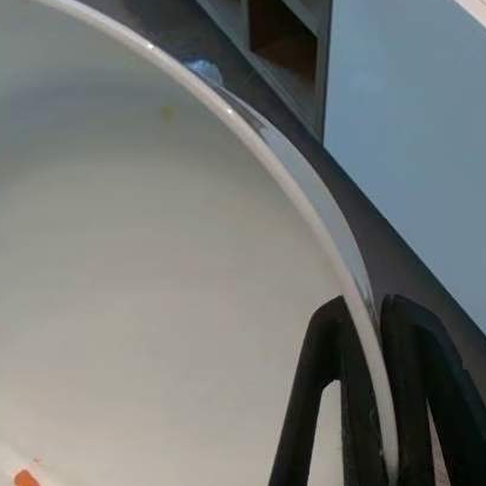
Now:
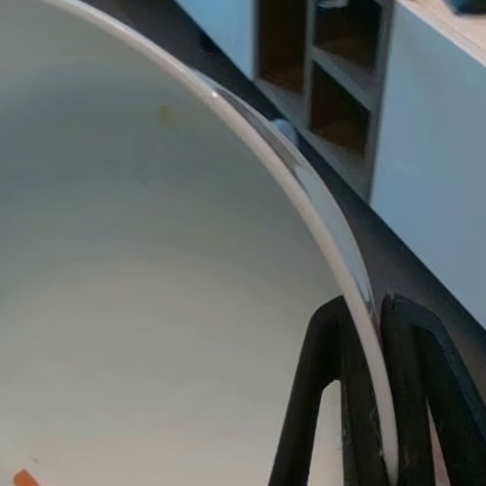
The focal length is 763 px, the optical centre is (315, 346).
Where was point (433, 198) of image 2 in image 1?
[393, 147]
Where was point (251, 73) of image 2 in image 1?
out of view
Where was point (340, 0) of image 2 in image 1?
out of view
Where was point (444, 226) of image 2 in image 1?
[406, 180]
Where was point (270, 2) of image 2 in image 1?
out of view
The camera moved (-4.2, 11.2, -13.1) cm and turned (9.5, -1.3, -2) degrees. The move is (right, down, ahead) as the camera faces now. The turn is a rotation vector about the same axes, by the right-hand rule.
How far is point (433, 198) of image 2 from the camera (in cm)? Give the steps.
Match in image 1: (393, 147)
Lens distortion: small
Corrected for the turn = (393, 147) rotated by (-9.5, 1.3, 2) degrees = (413, 280)
Shift in y = 280 - 198 = 82 px
Pixels from centre = 280 - 346 = -66 px
Depth = (focal length × move down - pixels from centre × move ahead) / shift = (763 × 11.2 - (-66) × (-13.1)) / 82 = (8545.6 - 864.6) / 82 = 7681 / 82 = 93.7 cm
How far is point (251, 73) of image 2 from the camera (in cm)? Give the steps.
Match in image 1: out of view, so can't triangulate
Estimated depth ≈ 129.3 cm
